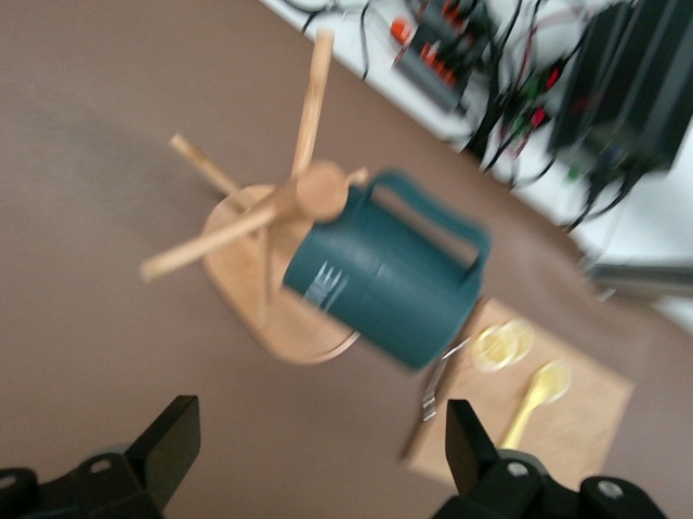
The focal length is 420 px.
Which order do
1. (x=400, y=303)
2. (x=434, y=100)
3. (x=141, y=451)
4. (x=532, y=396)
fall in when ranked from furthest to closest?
(x=532, y=396), (x=434, y=100), (x=400, y=303), (x=141, y=451)

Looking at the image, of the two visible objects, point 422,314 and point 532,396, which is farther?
point 532,396

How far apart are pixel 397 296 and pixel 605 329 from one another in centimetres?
59.4

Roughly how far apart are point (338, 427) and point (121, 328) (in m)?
0.269

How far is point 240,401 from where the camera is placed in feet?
1.529

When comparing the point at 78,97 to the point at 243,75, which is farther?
the point at 243,75

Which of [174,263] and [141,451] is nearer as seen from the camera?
[141,451]

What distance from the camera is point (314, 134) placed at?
23.0 cm

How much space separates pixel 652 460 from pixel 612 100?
1.997ft

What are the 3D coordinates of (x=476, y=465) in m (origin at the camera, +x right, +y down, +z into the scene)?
(0.035, 0.055, 0.114)

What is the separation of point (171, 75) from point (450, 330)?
1.283 feet

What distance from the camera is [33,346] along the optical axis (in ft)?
1.290

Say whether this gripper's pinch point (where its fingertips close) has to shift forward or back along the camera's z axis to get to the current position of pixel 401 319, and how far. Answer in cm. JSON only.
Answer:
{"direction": "forward", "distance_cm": 4.0}

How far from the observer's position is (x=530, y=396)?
1.915 feet

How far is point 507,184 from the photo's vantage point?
58.0 centimetres

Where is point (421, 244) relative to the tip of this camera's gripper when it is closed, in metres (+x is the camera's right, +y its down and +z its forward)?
(0.046, -0.072, 0.046)

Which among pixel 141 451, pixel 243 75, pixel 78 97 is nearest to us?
pixel 141 451

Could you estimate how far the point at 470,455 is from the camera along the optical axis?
0.119m

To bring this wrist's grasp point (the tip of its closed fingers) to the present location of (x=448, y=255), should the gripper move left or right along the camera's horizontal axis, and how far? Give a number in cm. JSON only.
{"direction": "right", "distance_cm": 6.1}

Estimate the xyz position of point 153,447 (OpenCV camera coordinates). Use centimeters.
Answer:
(-5.5, 5.1, 11.6)

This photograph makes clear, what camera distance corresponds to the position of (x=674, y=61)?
53.2cm

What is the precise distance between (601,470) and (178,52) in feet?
2.766

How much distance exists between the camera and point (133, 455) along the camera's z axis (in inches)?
4.56

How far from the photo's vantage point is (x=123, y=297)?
0.420 meters

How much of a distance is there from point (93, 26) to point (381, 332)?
0.416 m

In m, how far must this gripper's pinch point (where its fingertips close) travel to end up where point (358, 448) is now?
0.394

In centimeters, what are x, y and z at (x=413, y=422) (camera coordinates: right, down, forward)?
(8.3, 20.7, 54.7)
